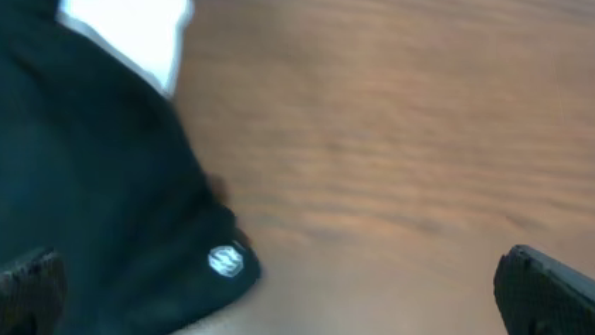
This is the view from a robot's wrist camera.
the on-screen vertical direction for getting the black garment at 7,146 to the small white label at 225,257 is down
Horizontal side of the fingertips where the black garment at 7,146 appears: left
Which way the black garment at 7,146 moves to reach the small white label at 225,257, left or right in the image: right.
